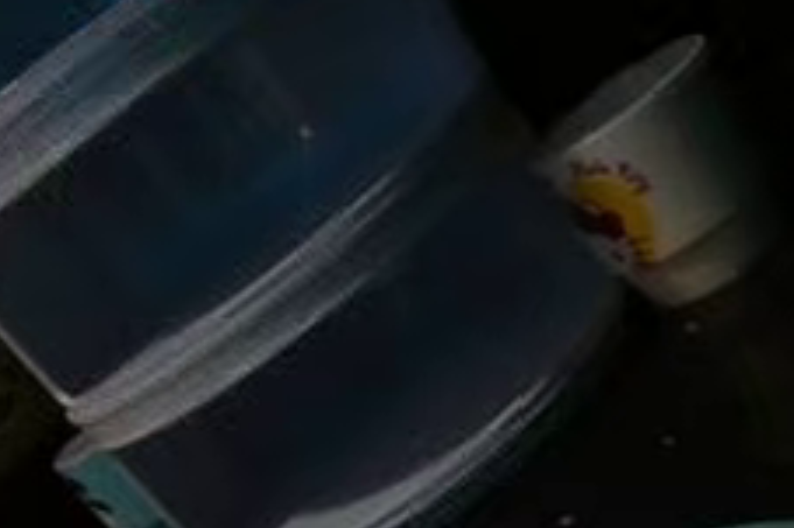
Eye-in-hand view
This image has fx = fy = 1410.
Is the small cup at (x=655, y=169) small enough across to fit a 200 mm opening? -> Yes.
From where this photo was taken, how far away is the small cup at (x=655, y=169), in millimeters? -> 542
